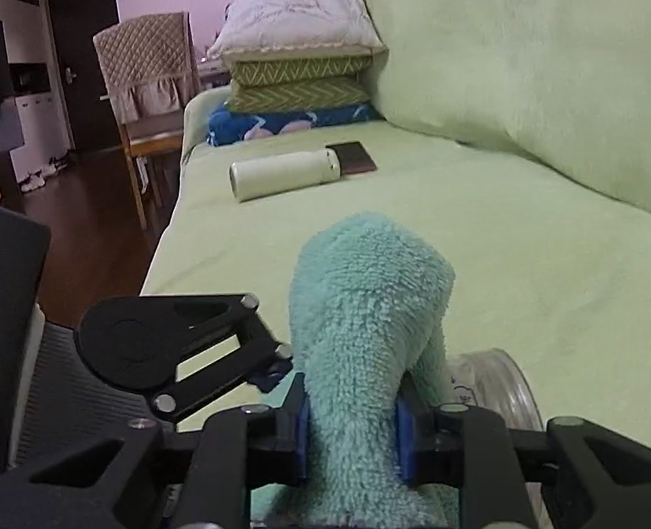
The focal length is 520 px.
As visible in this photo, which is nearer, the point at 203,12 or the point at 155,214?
the point at 155,214

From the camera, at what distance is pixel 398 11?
3.905ft

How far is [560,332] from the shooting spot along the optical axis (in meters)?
0.334

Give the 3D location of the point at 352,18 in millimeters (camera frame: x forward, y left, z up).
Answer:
(1274, -66, 647)

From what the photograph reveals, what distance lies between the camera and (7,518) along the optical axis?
0.053 metres

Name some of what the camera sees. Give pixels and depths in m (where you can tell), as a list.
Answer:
- clear container (495, 384)
- green-covered sofa (609, 268): 0.401 m
- white cylinder bottle (284, 173): 0.843 m
- teal cloth (371, 317): 0.112 m
- dark flat phone (354, 156): 0.977 m

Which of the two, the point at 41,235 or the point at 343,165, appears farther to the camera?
the point at 343,165

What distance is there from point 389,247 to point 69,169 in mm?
5504

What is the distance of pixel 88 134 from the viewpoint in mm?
4964

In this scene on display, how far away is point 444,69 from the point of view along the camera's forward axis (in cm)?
99.7

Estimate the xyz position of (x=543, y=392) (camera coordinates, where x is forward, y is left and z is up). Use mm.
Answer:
(283, -127, -76)

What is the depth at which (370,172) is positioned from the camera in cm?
88.7

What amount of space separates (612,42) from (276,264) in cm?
45.3

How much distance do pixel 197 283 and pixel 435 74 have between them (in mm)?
746

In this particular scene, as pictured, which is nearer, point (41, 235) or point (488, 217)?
point (41, 235)

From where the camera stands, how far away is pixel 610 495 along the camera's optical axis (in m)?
0.059

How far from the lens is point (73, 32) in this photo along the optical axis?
456.7 cm

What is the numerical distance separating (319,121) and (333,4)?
0.329 m
